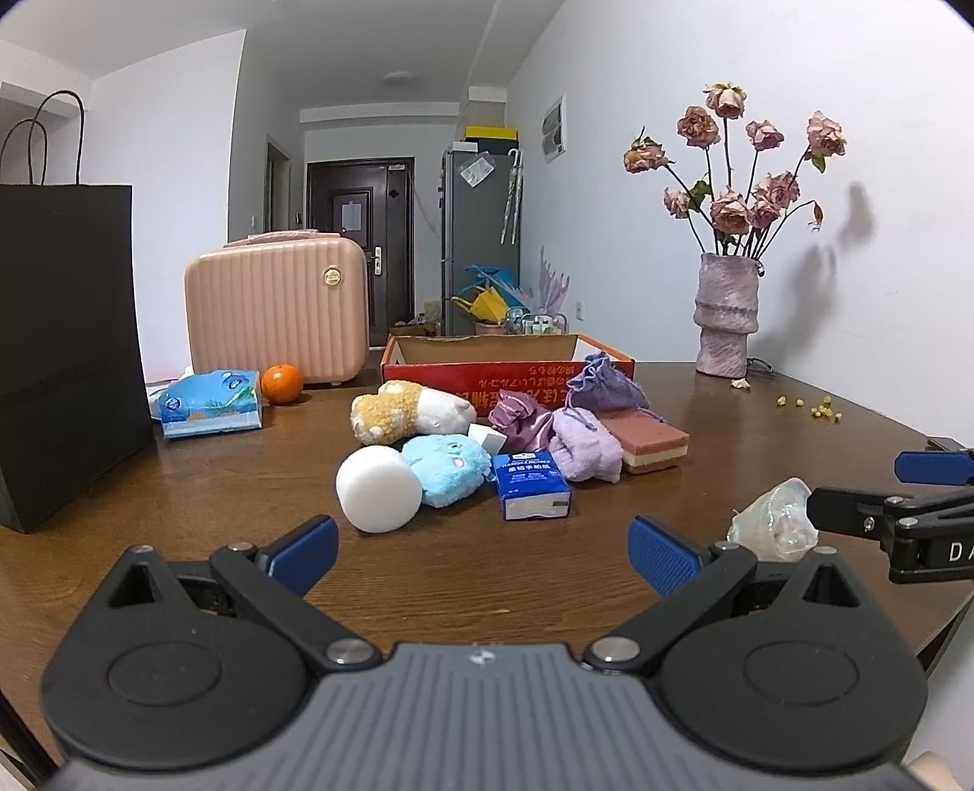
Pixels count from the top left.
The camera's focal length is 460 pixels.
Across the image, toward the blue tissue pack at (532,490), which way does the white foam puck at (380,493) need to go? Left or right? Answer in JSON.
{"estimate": "right"}

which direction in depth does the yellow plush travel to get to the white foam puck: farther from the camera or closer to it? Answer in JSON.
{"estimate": "closer"}

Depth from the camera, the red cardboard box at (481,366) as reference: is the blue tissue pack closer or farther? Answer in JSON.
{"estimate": "closer"}

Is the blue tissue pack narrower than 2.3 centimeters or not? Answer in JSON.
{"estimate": false}

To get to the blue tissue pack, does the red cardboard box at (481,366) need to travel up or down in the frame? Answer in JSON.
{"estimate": "down"}

